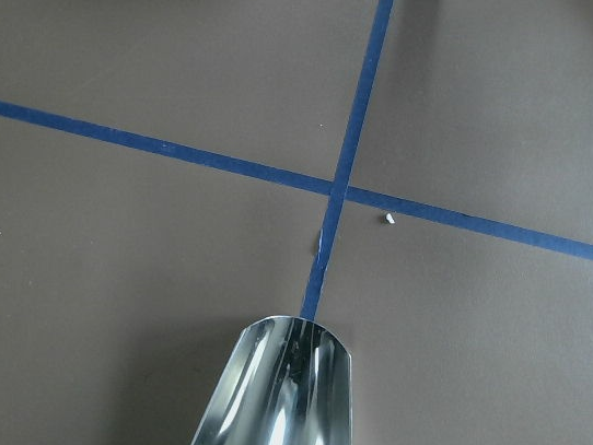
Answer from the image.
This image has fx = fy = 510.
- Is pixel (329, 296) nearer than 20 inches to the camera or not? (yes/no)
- Yes.
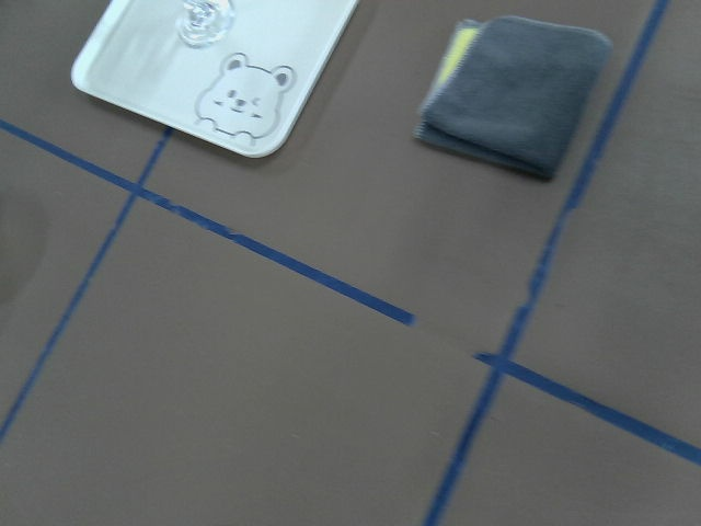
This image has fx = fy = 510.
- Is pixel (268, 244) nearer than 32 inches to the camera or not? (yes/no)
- Yes.
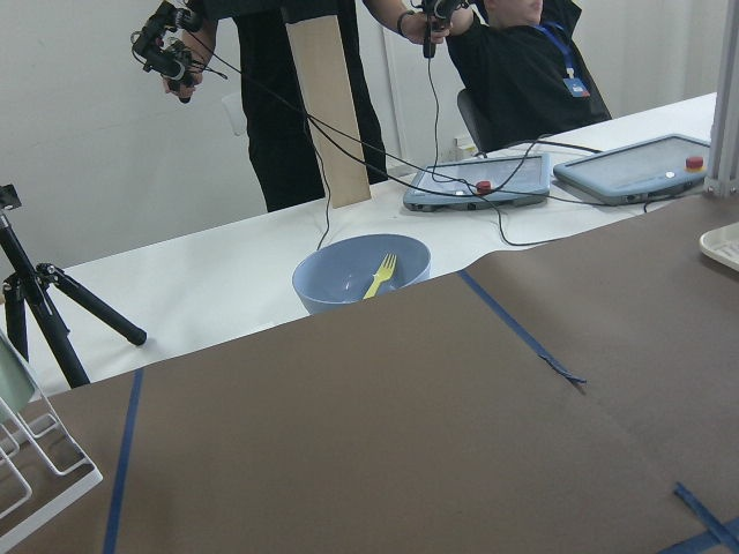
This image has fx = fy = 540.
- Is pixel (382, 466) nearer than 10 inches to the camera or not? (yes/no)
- No.
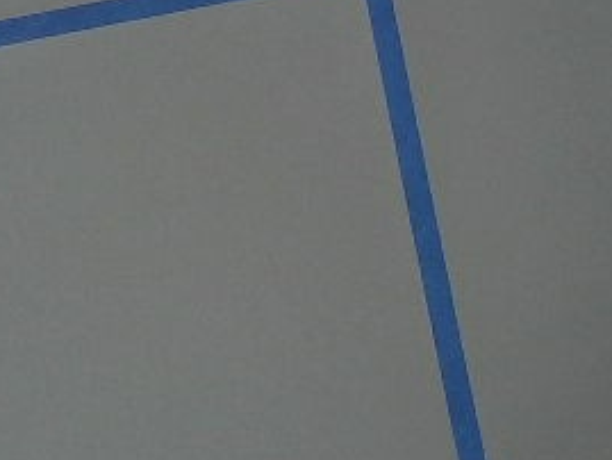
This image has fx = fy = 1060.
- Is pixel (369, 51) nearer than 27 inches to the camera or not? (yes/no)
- Yes.
